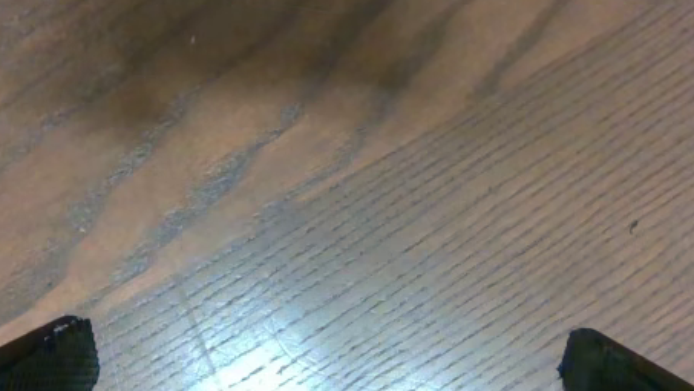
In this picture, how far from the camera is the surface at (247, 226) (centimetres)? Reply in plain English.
The z-distance from the camera to the surface at (247, 226) is 16.1 centimetres.

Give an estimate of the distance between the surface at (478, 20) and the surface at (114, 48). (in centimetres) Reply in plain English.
The segment joining the surface at (478, 20) and the surface at (114, 48) has a length of 11.3 centimetres.

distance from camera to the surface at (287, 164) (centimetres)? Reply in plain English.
In camera coordinates, the surface at (287, 164) has a depth of 15.9 centimetres.

